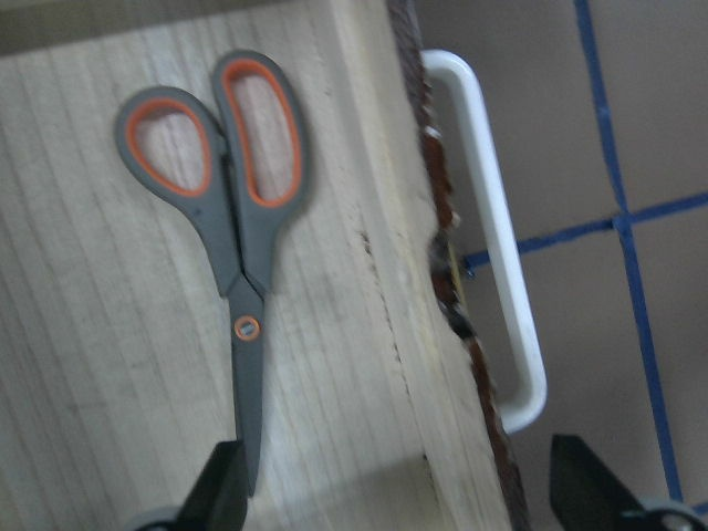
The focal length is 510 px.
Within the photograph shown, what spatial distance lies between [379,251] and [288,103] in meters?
0.077

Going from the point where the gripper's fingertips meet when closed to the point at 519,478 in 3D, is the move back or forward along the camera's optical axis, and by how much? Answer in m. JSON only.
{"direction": "forward", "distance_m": 0.034}

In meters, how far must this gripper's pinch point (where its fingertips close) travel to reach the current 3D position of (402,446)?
0.098

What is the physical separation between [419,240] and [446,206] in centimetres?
2.3

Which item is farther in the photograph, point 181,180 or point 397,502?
point 397,502

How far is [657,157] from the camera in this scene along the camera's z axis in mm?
361

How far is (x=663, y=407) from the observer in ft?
1.262

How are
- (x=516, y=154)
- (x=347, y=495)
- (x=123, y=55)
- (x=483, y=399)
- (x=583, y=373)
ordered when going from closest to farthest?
1. (x=483, y=399)
2. (x=123, y=55)
3. (x=347, y=495)
4. (x=516, y=154)
5. (x=583, y=373)

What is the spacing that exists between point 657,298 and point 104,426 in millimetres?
365

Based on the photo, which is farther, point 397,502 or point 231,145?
point 397,502

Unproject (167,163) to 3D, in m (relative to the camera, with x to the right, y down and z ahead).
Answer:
(-0.084, -0.043, 0.222)

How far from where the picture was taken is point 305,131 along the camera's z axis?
0.231 metres

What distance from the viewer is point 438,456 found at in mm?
238

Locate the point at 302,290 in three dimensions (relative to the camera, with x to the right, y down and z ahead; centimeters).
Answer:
(-2.7, 1.3, 23.8)

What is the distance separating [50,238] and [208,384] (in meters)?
0.092

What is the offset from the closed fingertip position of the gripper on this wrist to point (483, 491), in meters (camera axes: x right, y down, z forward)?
(0.039, 0.032, 0.045)

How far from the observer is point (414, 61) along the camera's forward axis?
0.170 meters

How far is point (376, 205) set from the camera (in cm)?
21.2

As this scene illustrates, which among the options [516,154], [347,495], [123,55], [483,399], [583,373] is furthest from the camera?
[583,373]

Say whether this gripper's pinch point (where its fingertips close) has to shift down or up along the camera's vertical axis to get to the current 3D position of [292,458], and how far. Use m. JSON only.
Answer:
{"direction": "down", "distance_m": 0.033}

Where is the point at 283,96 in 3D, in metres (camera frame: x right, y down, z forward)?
(-0.034, -0.073, 0.226)

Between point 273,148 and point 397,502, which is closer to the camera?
point 273,148

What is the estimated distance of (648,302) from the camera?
0.373 m

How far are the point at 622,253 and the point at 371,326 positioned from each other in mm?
223

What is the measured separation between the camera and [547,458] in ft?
1.246

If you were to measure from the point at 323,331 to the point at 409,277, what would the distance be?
5.7 cm

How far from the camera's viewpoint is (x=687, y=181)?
365mm
